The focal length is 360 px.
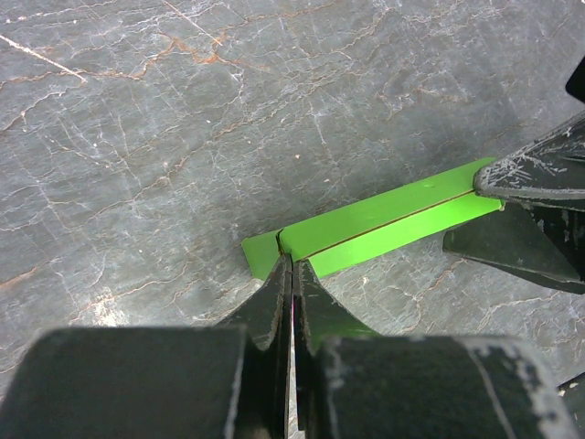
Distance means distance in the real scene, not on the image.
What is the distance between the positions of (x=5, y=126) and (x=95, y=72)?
0.191ft

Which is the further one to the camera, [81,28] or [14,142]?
[81,28]

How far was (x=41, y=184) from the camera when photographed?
20.0 centimetres

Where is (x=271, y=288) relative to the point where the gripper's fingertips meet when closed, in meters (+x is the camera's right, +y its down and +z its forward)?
(-0.006, 0.001, -0.040)

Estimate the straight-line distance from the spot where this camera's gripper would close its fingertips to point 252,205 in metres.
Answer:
0.091

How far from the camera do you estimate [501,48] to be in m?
0.319

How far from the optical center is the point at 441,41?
300 millimetres

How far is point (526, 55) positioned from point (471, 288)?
0.226 m

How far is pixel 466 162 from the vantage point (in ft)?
0.938

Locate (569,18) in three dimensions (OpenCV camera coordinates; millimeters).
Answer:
(267, -199, 351)

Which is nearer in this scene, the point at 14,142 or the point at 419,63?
the point at 14,142

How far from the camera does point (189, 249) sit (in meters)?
0.216

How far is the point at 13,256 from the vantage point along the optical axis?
191mm

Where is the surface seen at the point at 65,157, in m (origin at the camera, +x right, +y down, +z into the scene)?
(-0.135, -0.036, 0.205)

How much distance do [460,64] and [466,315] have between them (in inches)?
8.13

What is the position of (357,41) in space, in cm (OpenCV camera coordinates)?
(4.6, -13.8, 27.6)

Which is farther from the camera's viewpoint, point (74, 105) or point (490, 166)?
point (74, 105)

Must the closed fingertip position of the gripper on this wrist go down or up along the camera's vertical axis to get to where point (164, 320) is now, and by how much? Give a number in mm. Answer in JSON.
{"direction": "down", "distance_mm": 38}

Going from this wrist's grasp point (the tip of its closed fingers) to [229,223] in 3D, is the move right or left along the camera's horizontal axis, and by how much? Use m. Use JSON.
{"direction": "left", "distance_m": 0.041}

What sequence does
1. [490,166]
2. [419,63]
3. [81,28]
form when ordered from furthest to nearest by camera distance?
[419,63] > [81,28] > [490,166]

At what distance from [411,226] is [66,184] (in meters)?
0.190

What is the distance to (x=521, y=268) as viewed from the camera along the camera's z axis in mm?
200

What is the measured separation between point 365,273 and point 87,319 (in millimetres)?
171

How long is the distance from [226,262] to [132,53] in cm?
14.5

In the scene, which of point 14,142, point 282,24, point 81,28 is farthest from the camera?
point 282,24

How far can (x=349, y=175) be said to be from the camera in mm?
255

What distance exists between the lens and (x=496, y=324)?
269mm
